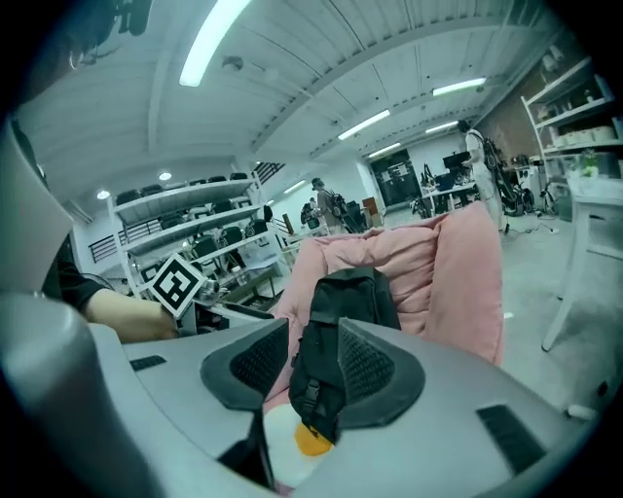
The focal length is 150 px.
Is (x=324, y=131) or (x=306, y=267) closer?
(x=306, y=267)

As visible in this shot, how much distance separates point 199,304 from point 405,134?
6798 mm

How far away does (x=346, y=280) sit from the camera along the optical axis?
37.1 centimetres

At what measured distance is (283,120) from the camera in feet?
6.864

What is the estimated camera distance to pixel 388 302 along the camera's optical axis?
31.3 centimetres

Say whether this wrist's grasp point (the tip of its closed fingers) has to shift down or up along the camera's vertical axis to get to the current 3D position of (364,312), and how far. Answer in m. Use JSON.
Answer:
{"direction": "down", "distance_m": 0.102}

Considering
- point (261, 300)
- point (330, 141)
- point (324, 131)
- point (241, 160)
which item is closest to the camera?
point (261, 300)

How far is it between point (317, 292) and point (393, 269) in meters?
0.218

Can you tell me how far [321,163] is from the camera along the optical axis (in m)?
4.788

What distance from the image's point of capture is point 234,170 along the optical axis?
2.622 metres

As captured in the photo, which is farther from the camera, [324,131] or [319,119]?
[324,131]

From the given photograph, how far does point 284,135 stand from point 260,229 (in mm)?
2352

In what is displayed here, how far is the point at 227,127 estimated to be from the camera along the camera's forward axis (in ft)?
6.221

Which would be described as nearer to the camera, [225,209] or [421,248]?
[421,248]

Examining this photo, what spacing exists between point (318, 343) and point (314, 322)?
0.196 ft

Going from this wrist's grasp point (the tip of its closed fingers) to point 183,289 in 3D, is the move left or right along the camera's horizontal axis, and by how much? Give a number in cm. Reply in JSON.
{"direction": "left", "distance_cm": 17.5}

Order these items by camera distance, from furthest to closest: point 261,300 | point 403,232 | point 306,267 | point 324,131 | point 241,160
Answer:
point 324,131
point 241,160
point 261,300
point 306,267
point 403,232

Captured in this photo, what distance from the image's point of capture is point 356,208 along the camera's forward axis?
459.2 cm

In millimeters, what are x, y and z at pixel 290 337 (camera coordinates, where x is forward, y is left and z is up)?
(500, 82, -334)

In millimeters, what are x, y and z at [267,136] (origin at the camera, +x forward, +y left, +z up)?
(2418, 890, 2194)

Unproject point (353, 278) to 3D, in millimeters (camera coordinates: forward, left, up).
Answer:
(362, -105, -78)

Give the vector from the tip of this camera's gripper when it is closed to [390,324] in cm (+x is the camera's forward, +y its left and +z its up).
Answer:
(19.1, -18.9, -12.5)

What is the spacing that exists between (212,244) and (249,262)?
0.734 metres

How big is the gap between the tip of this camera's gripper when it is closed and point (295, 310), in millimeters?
476

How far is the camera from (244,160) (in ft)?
8.624

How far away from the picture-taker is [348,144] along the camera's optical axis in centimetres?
431.5

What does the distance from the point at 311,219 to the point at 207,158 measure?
2.473 m
